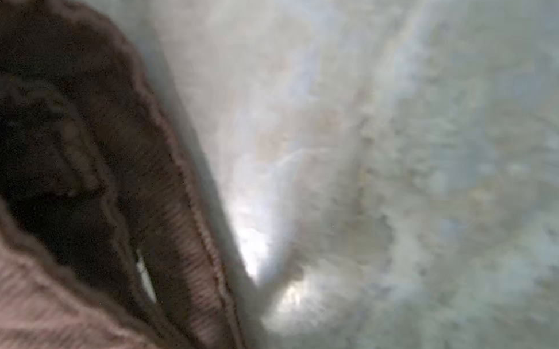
> what is distance between the spot at (x=224, y=244) and the spot at (x=342, y=234)
I need it in inches. Round it. Tell me briefly.
The distance is about 1 inch.
> Checking: how far is the spot at (x=242, y=245) from my camera right now, in inches? Round it. Tell me briefly.
That's 3 inches.
> how about the spot at (x=287, y=82), is it farther than 1.4 inches from the camera
Yes.
> From this vantage point, how far off is the spot at (x=342, y=234), in inches? Round it. Tell me briefly.
Depth: 3 inches.
> Find the depth of the spot at (x=377, y=181). I need it in inches. Round it. Tell me briefly.
That's 3 inches.
> the camera and the spot at (x=227, y=69) less than 5.1 inches apart?
Yes.
> How far is the spot at (x=224, y=244) from me, looking through this camera, in inches? Round it. Tell me briefly.
The camera is 3 inches from the spot at (x=224, y=244).
